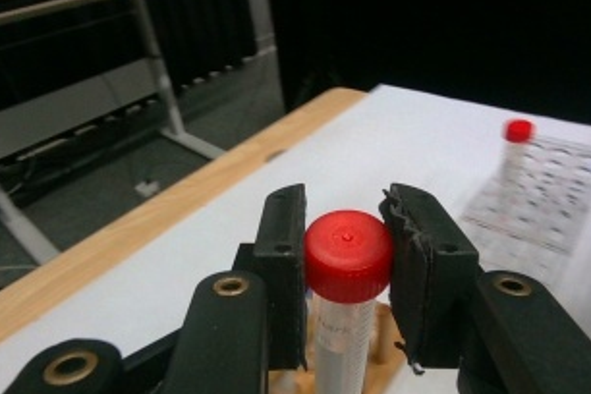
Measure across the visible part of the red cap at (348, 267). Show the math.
Physical span ~ 2.2 cm
Edges: (348, 211), (348, 302)
Span in the image = 302 - 211 = 91 px
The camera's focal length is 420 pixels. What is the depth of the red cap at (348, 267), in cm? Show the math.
Distance from the camera = focal length * physical span / span in the image = 420 * 2.2 / 91 = 10.2 cm
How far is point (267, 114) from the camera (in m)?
2.072
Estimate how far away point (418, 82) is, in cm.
126.6
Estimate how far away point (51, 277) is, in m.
0.451
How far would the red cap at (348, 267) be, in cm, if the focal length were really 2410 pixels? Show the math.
Distance from the camera = focal length * physical span / span in the image = 2410 * 2.2 / 91 = 58.3 cm
